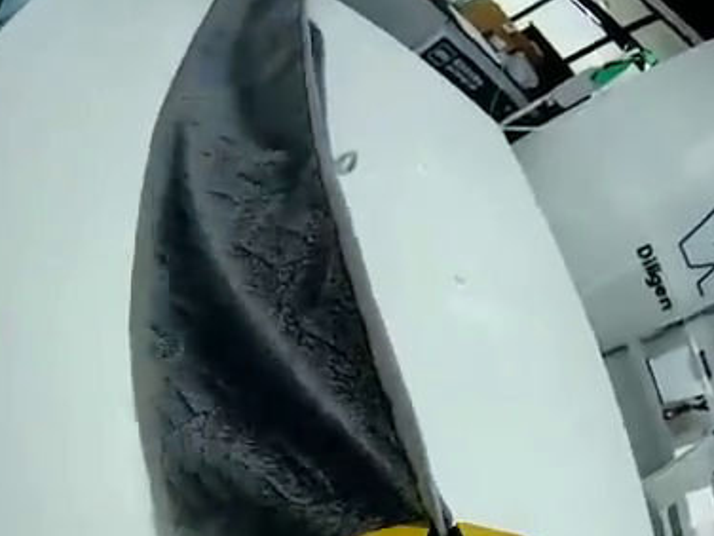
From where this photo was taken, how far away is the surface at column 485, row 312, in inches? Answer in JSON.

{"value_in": 20}

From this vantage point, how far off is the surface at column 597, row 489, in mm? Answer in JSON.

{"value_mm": 478}

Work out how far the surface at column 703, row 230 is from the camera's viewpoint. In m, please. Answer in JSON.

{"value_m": 1.74}

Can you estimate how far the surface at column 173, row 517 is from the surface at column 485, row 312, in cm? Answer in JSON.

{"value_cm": 43}

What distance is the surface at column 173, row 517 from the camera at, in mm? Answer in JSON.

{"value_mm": 166}

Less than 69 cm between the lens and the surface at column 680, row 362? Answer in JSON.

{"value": false}

